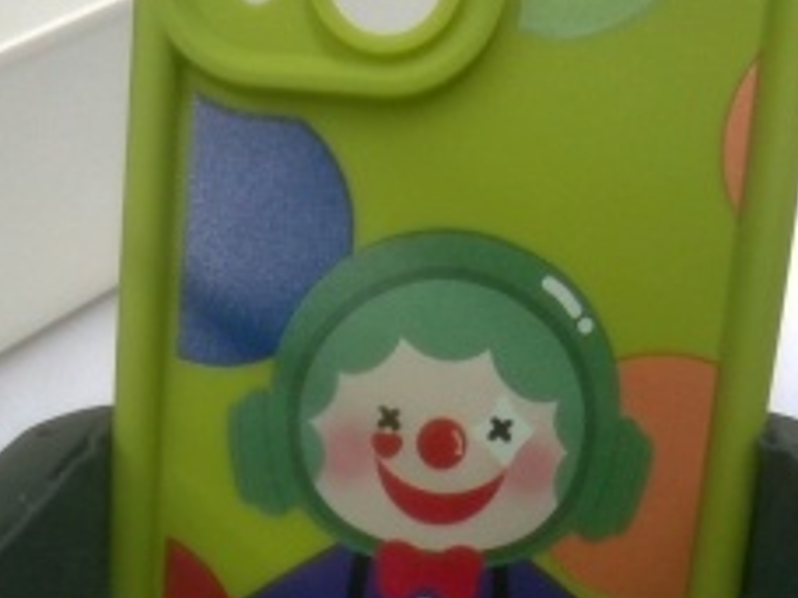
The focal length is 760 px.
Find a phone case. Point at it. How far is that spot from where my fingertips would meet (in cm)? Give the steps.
Where the fingertips would meet: pixel (411, 453), depth ~ 11.2 cm
Phone case: pixel (463, 166), depth ~ 7.4 cm
Ahead = object depth - fingertip depth = 7.4 - 11.2 = -3.8 cm
Right of the fingertips ~ 0.2 cm
Down from the fingertips ~ -3.1 cm
Distance = sqrt(ahead**2 + right**2 + down**2) = sqrt((-3.8)**2 + 0.2**2 + (-3.1)**2) = 4.9 cm
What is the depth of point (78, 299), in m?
0.259
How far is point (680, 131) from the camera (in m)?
0.072
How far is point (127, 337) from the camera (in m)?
0.078
